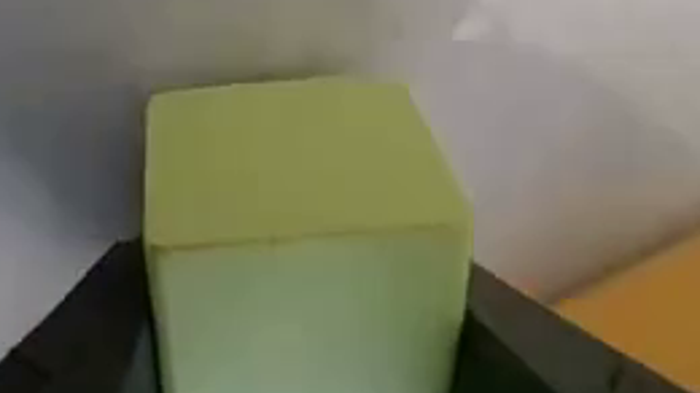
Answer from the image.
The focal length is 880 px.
Find which of the spot at pixel (x=87, y=230) and the spot at pixel (x=106, y=388) lies farther from the camera. The spot at pixel (x=87, y=230)
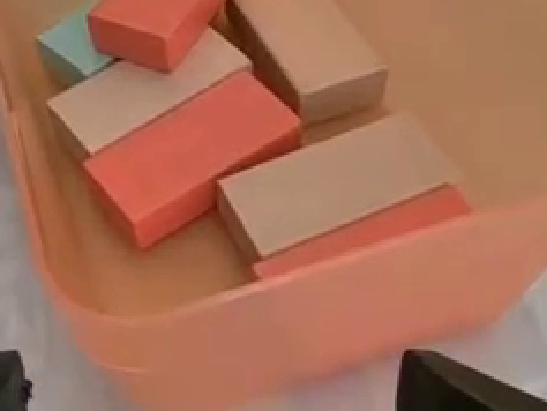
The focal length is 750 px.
Find which of the spot at pixel (x=280, y=105) and the spot at pixel (x=153, y=331) lies farther from the camera. The spot at pixel (x=280, y=105)
